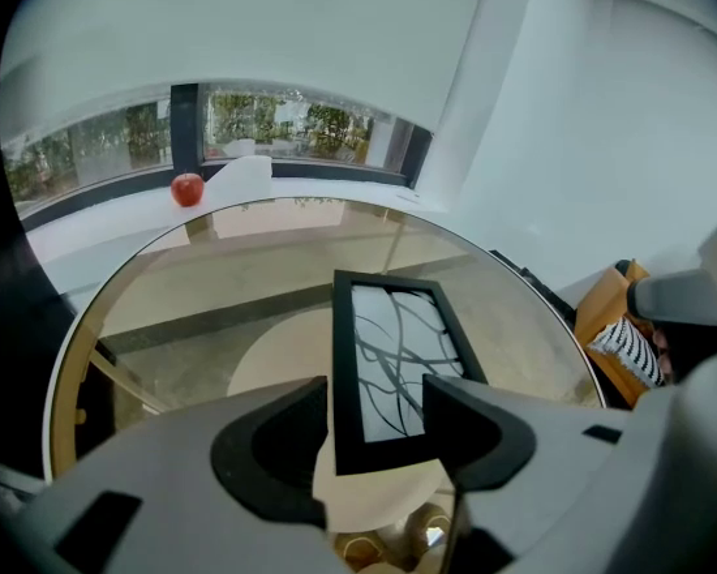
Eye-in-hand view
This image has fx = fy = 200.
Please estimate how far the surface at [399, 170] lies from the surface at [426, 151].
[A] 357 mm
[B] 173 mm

B

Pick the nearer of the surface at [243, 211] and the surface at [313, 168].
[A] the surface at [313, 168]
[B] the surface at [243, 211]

B

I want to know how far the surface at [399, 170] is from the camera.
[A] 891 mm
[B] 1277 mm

A

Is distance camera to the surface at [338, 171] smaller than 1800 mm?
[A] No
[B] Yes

B

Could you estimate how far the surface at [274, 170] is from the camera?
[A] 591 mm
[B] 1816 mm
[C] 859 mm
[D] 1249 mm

A

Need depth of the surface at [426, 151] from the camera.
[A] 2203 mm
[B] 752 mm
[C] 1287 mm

B

